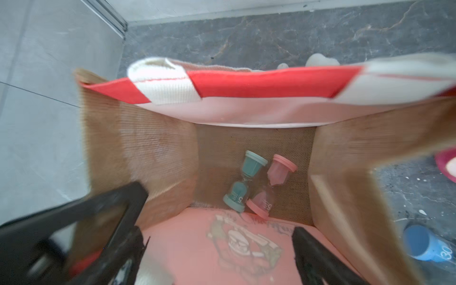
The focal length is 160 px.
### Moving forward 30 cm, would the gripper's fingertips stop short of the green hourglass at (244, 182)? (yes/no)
No

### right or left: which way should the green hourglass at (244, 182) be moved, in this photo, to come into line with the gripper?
Left

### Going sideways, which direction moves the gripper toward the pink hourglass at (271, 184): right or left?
Right

